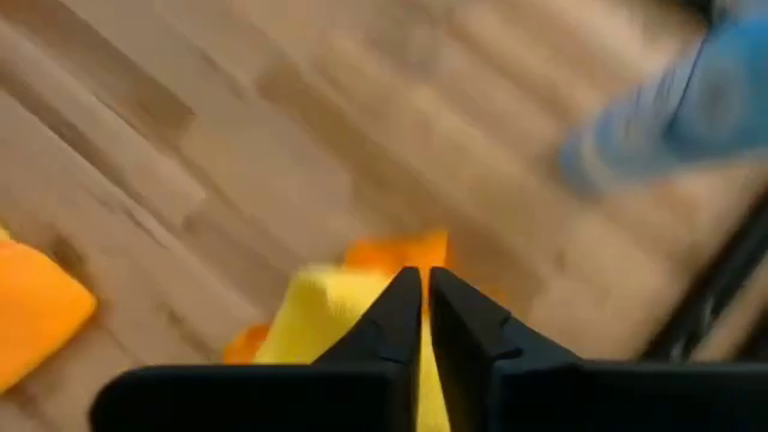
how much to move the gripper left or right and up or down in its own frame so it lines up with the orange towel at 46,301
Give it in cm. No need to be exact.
left: 26 centimeters; down: 10 centimeters
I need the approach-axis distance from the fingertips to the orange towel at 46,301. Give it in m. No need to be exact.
0.15 meters
